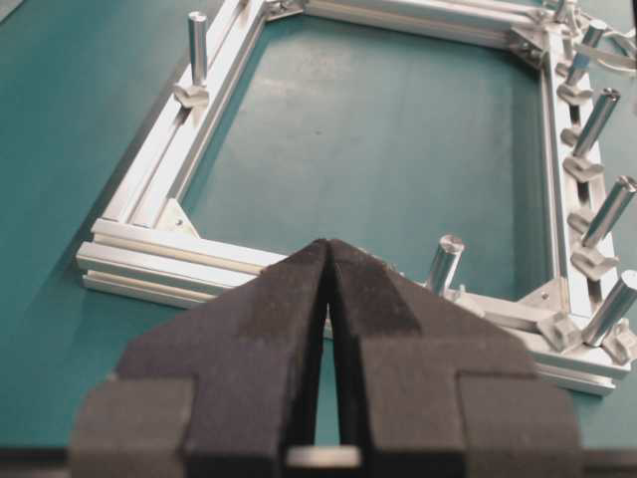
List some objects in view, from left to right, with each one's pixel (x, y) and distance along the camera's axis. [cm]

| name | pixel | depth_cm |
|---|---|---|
| aluminum profile frame | [143, 246] | 35.8 |
| metal cylindrical peg | [197, 21] | 41.2 |
| metal cylindrical peg | [445, 262] | 31.3 |
| metal cylindrical peg | [579, 65] | 47.3 |
| metal cylindrical peg | [607, 101] | 39.1 |
| metal cylindrical peg | [623, 294] | 30.2 |
| metal cylindrical peg | [624, 188] | 34.2 |

